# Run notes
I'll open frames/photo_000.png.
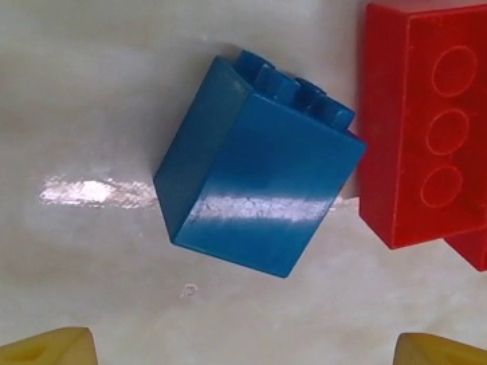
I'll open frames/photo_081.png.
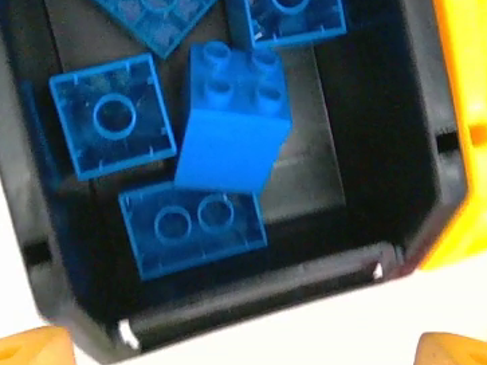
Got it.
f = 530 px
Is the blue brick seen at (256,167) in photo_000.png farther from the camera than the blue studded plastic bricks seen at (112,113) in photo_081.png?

no

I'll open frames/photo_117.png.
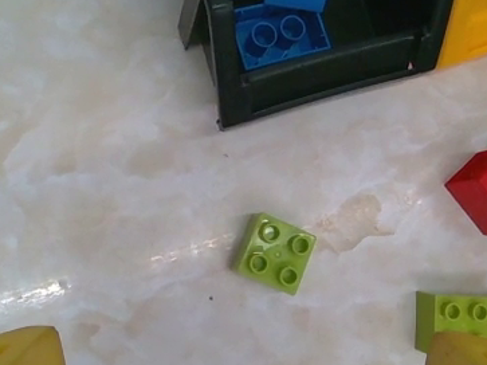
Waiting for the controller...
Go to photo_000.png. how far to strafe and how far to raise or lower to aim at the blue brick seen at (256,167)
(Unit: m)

right: 0.002 metres, up: 0.021 metres

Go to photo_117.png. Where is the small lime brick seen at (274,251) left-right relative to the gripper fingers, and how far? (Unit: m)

right: 0.015 metres

